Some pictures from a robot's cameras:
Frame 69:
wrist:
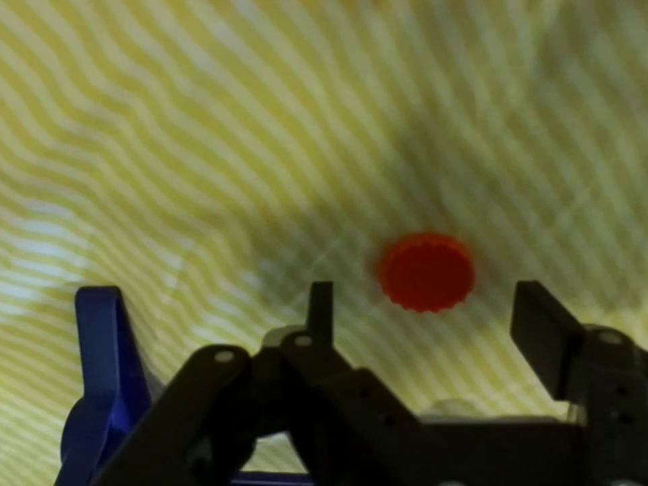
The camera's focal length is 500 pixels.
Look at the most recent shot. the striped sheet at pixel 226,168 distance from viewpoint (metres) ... 0.147
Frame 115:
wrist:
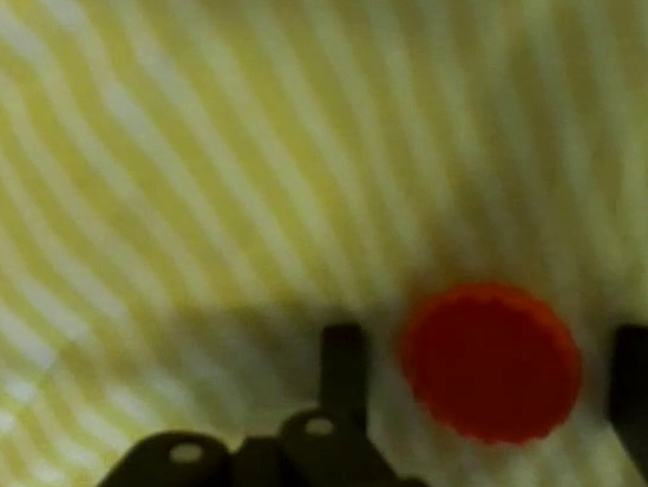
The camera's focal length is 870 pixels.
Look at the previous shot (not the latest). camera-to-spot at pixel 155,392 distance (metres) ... 0.205
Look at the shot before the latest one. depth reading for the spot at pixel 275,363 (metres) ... 0.120
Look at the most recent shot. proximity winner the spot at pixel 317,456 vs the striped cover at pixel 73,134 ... spot at pixel 317,456
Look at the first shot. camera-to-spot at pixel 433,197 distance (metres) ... 0.149
